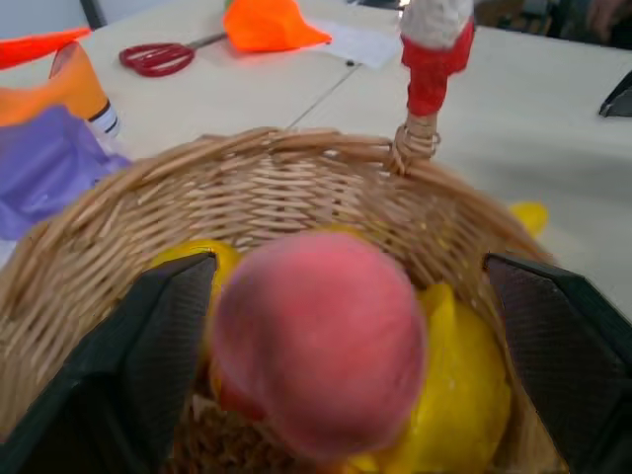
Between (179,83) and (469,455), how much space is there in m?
0.47

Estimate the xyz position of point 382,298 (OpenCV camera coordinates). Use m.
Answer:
(0.019, 0.017, 0.113)

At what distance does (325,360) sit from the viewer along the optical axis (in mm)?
100

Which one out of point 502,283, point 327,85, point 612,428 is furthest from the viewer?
point 327,85

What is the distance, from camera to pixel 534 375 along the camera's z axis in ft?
0.26

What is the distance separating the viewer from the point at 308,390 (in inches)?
3.93

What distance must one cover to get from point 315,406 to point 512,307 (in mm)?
54

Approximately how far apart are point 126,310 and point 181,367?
1.8cm

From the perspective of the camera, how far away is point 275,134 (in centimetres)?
18.7

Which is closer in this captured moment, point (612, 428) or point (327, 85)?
point (612, 428)

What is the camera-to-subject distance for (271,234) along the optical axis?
23.4 centimetres

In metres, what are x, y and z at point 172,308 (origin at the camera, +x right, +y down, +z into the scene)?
(-0.027, 0.013, 0.075)

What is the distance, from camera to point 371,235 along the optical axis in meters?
0.22

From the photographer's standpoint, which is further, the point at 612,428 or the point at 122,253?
the point at 122,253

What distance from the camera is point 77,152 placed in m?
0.26

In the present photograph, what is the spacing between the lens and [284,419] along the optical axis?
4.06 inches

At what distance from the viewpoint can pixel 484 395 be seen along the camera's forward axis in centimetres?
13.9

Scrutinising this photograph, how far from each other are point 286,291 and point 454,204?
0.332 feet

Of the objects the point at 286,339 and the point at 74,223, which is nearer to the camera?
the point at 286,339

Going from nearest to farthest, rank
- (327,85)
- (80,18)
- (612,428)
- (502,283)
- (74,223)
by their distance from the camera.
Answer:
(612,428) → (502,283) → (74,223) → (327,85) → (80,18)

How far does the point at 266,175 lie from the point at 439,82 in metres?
0.10

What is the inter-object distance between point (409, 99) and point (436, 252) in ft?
0.24

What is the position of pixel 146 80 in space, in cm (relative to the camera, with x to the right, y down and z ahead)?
(-20.4, -19.3, 46.7)
